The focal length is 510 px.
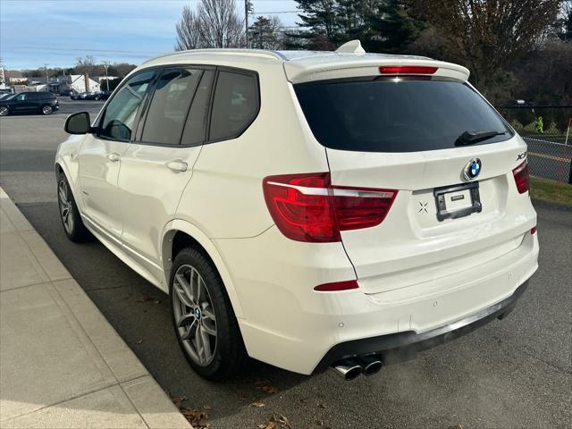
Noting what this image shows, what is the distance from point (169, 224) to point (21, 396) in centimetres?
123

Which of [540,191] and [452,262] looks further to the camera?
[540,191]

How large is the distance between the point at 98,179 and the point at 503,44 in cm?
877

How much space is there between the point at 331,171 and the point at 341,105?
42 centimetres

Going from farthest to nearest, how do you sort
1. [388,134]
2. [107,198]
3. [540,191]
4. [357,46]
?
[540,191] → [107,198] → [357,46] → [388,134]

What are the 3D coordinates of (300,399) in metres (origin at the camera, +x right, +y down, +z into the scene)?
(0.08, 1.06, 2.94)

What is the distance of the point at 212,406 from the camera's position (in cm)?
288

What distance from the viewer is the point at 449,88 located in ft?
9.66

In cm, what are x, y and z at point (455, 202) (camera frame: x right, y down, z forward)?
(85, -6, 258)

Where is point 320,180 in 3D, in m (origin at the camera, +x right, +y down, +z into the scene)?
(0.15, -0.15, 2.25)

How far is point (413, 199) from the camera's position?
2.42 meters

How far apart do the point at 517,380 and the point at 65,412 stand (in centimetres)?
260

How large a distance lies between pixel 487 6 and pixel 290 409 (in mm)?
9067

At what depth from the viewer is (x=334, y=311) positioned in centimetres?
226

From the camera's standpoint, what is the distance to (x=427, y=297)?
8.03ft

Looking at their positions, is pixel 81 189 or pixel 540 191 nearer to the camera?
pixel 81 189

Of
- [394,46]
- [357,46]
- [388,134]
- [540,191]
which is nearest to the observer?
[388,134]

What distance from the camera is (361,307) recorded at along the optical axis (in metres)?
2.29

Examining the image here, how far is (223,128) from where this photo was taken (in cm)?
284

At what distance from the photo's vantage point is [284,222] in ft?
7.62

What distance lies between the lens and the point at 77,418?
2.65 m

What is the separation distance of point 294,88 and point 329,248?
0.82 metres
